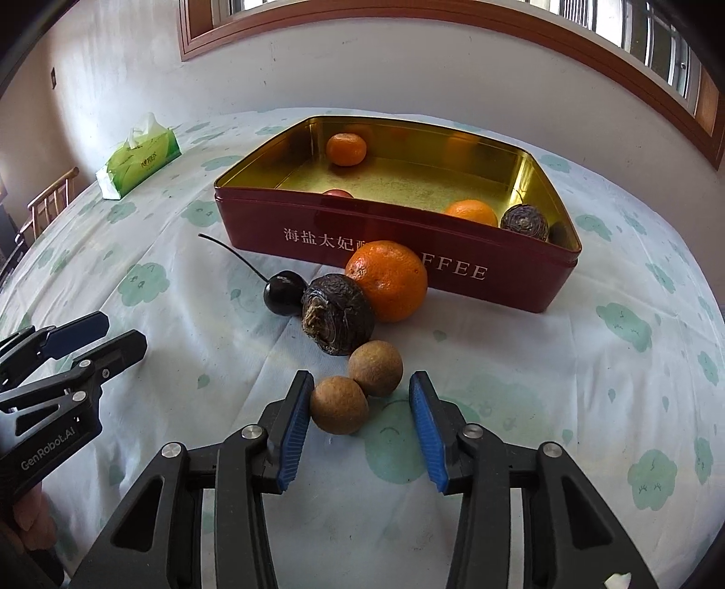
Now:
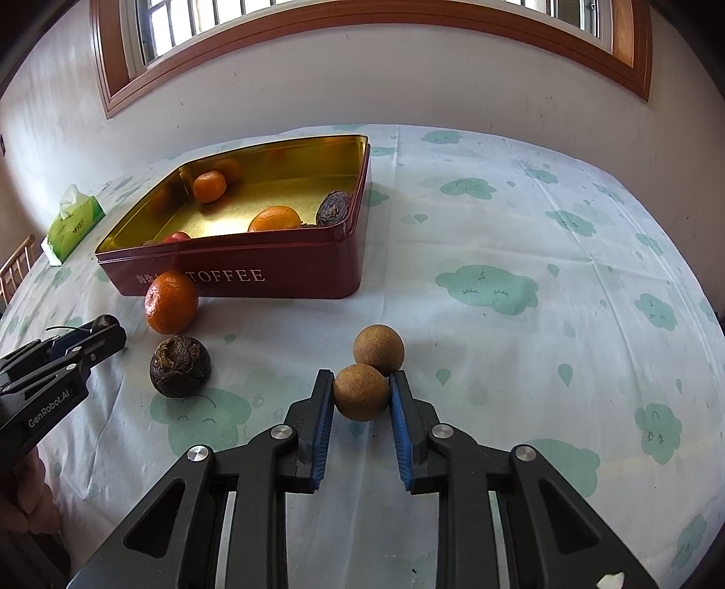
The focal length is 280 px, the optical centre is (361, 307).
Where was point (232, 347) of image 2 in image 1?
[444, 347]
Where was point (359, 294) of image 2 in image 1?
[550, 312]
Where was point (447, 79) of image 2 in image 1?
[556, 105]
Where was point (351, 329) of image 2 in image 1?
[553, 345]
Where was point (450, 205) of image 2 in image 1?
[587, 240]
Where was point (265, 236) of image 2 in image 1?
[519, 238]
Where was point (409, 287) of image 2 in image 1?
[583, 314]
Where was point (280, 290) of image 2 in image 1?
[491, 292]
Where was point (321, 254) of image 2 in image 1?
[554, 271]
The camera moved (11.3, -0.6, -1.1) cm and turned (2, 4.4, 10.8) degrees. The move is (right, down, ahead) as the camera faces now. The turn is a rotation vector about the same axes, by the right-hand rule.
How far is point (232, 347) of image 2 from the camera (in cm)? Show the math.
In image 1: (444, 347)
Lens distortion: too large to triangulate
Depth ≈ 15.3 cm
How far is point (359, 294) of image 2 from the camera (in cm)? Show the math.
In image 1: (550, 312)
Lens distortion: too large to triangulate
Depth ≈ 17.3 cm
